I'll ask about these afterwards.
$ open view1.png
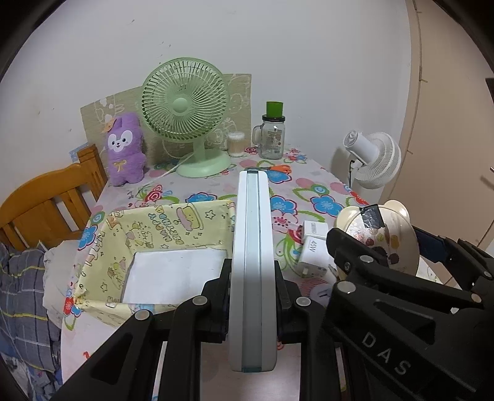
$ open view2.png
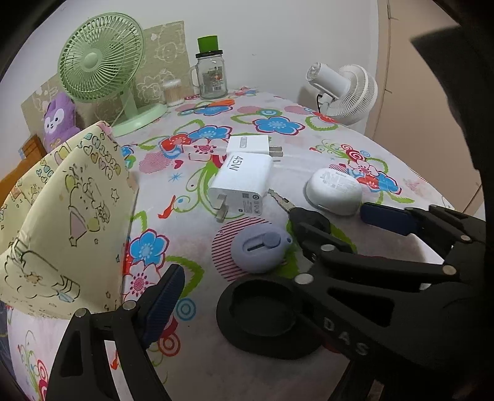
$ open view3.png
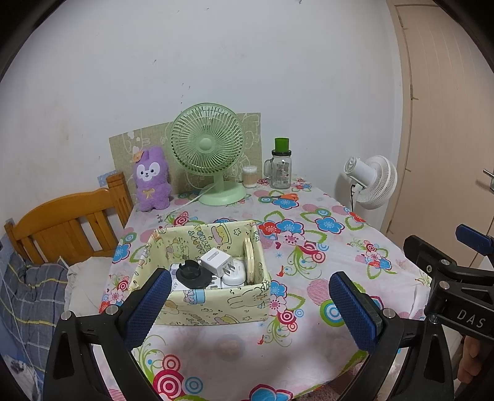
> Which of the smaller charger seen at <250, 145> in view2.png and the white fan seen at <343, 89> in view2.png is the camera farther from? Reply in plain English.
The white fan is the farther one.
